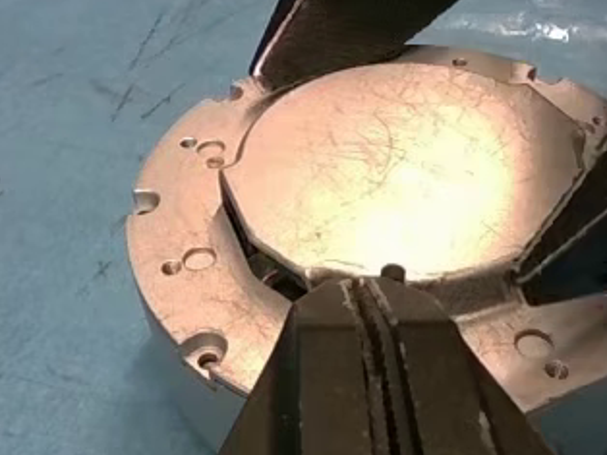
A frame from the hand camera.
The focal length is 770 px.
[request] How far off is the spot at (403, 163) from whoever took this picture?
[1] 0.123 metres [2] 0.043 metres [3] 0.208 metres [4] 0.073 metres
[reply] 1
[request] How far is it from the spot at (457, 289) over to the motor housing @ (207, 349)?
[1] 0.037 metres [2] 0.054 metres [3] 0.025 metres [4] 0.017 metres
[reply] 1
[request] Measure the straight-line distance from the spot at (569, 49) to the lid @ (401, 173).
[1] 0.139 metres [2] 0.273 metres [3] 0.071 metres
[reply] 1
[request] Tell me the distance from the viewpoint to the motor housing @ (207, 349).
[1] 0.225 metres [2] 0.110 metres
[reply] 2
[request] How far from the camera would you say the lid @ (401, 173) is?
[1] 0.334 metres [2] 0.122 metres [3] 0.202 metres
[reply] 2
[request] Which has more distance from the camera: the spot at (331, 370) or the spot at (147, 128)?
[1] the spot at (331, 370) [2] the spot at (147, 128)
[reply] 2
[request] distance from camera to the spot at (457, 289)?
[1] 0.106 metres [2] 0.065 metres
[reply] 1
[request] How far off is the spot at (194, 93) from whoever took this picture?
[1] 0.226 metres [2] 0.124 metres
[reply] 1
